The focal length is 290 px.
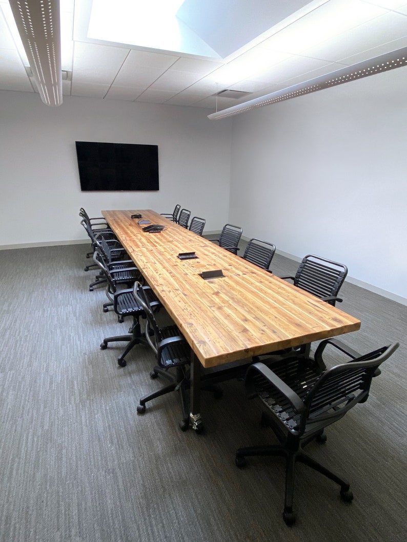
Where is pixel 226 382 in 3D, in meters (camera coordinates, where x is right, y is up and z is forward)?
(0.19, -0.92, 2.38)

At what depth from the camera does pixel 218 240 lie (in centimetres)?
423

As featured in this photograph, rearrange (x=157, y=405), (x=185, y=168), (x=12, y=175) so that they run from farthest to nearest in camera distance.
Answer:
(x=185, y=168) > (x=12, y=175) > (x=157, y=405)

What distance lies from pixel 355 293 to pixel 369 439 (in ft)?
8.61

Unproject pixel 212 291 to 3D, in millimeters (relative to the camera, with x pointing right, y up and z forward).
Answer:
(71, -158, 2168)

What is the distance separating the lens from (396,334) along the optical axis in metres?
3.06

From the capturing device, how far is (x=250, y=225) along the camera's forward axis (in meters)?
6.93

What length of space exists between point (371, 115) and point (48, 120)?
5.68 meters

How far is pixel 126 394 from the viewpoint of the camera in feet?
7.22

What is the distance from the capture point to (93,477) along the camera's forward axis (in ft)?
5.22

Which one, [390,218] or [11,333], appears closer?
[11,333]

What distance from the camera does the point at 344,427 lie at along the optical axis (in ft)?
6.37

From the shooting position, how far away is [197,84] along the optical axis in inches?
183

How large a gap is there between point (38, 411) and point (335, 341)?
204 cm

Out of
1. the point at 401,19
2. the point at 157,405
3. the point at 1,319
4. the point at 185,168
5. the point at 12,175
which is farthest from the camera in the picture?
the point at 185,168

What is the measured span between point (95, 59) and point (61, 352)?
11.5ft

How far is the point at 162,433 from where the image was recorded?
1873 millimetres

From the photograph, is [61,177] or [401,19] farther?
[61,177]

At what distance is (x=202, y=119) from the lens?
6883 mm

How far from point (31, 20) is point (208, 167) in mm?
5850

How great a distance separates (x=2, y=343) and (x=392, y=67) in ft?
13.6

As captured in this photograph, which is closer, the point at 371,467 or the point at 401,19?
the point at 371,467

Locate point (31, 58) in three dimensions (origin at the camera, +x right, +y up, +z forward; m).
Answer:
(-1.52, 1.88, 2.55)
